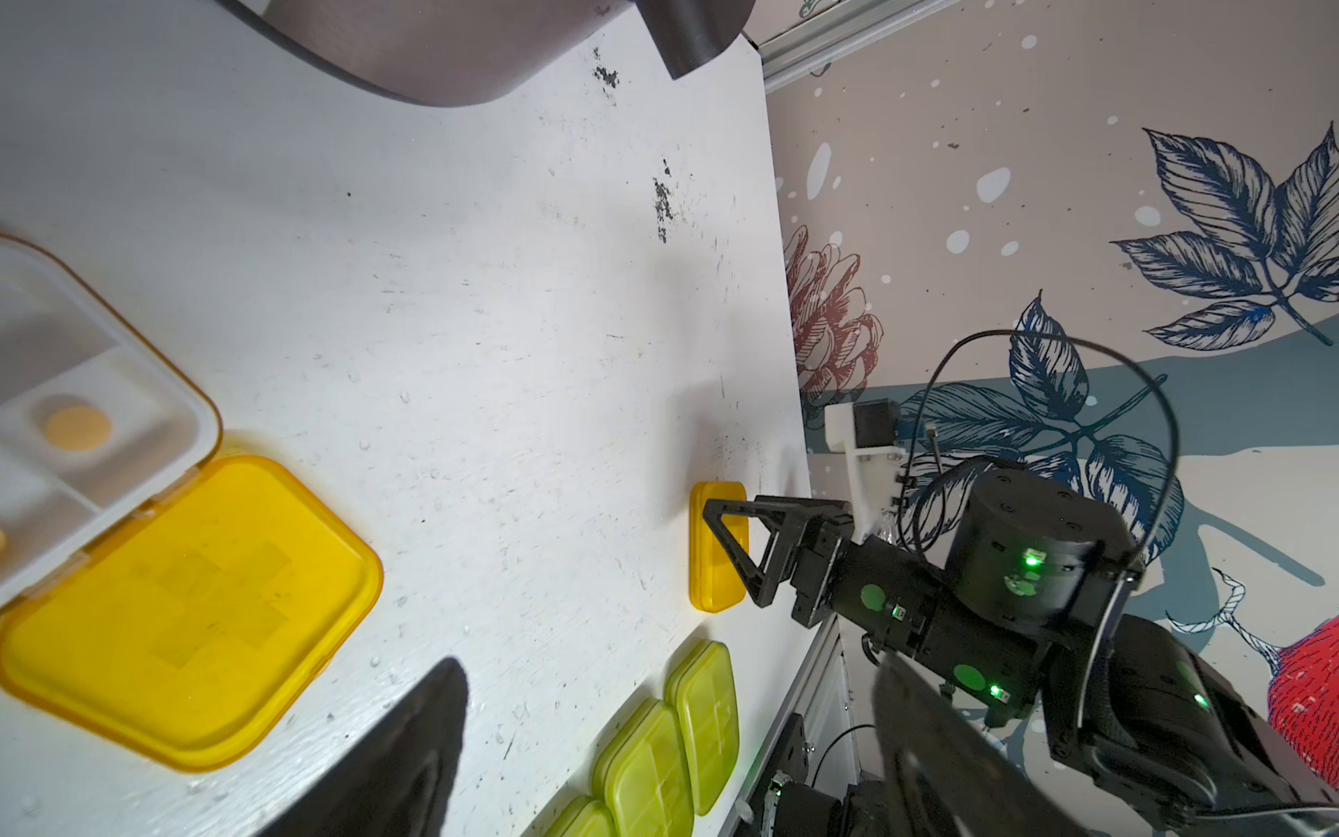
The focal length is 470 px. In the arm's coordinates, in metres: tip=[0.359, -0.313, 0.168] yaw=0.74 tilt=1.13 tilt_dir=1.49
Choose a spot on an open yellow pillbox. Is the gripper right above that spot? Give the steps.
Open yellow pillbox: at (189, 609)
Spot straight below the gripper: (333, 600)
Error right in the picture ≈ -0.038 m
Error up in the picture ≈ 0.003 m
Picture right, in the arm's axes = (cos(yaw), sin(yaw)) = (cos(0.74), sin(0.74)) = (0.738, 0.674)
Picture up, in the arm's axes = (-sin(yaw), cos(yaw)) = (-0.674, 0.738)
Move = error right × picture right + error up × picture up = -0.038 × (0.738, 0.674) + 0.003 × (-0.674, 0.738) = (-0.030, -0.023) m
Target = tip + move = (0.359, -0.313) + (-0.030, -0.023) = (0.329, -0.336) m
Length of the move = √((-0.030)² + (-0.023)²) = 0.038 m
Lined up (within 0.02 m)? 0.038 ≥ 0.02, so no
